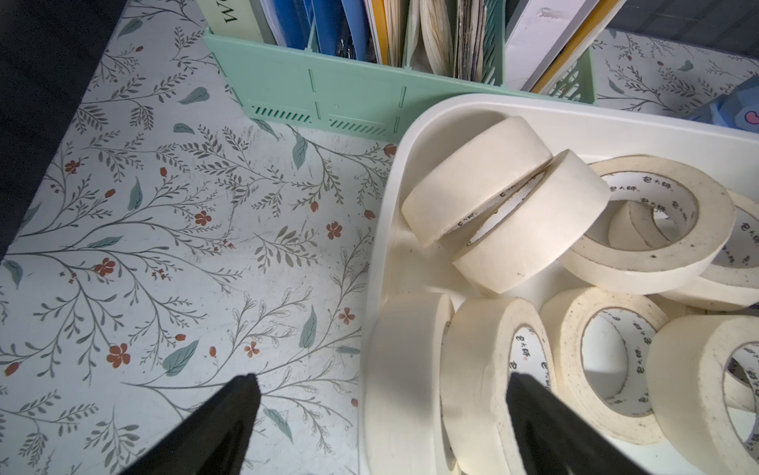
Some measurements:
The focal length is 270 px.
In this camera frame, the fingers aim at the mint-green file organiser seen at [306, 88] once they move up.
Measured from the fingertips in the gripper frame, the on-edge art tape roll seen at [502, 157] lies 77 millimeters to the right, 54 millimeters up and 107 millimeters forward.
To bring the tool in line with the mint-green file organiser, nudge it left.
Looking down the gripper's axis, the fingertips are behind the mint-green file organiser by 207 millimeters.
